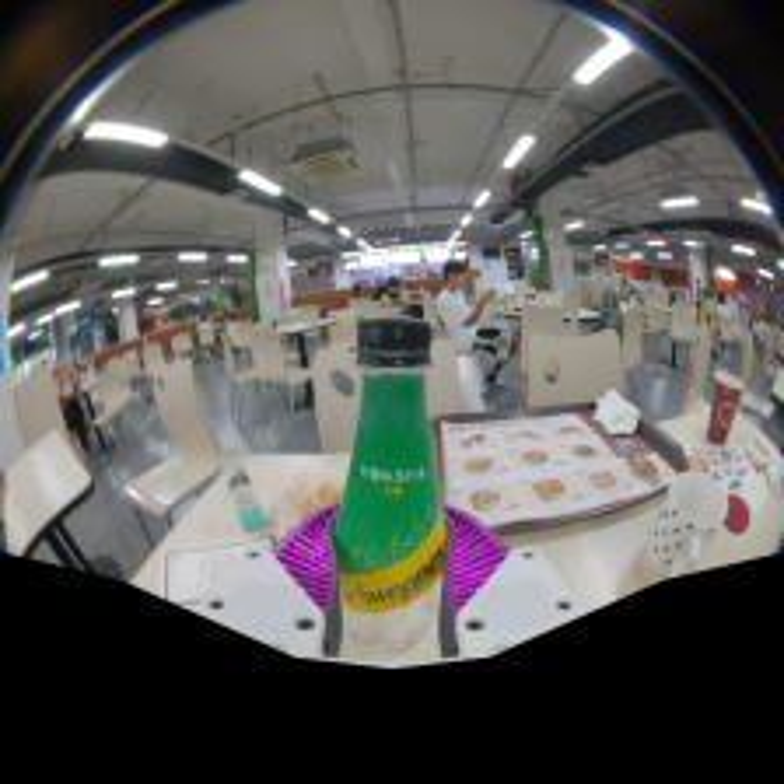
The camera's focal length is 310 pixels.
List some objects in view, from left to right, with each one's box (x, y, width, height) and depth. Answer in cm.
1. beige chair: [122, 360, 98, 168]; 107.0 cm
2. beige chair: [252, 326, 60, 84]; 211.9 cm
3. beige chair: [312, 340, 154, 115]; 70.9 cm
4. beige chair: [525, 329, 98, 81]; 67.4 cm
5. crumpled white napkin: [595, 388, 45, 46]; 45.1 cm
6. beige chair: [620, 308, 24, 91]; 144.1 cm

